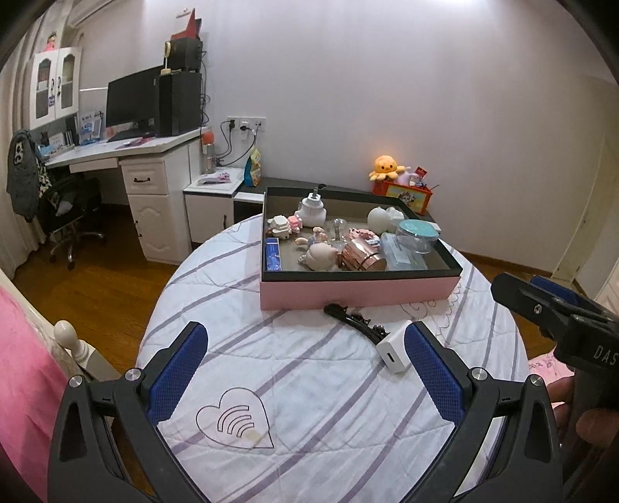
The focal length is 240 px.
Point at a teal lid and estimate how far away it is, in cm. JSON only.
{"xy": [418, 228], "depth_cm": 33.8}
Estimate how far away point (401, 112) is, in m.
1.175
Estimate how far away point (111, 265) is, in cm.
120.1
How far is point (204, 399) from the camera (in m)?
0.175
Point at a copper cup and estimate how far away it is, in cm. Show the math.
Location: (359, 255)
Opposite edges: (341, 253), (380, 254)
Span in the image = √((380 - 341)² + (254 - 253)²) = 39 px
Actual span ≈ 5.5 cm
Distance = focal length × actual span / span in the image = 240 × 5.5 / 39 = 33.8 cm
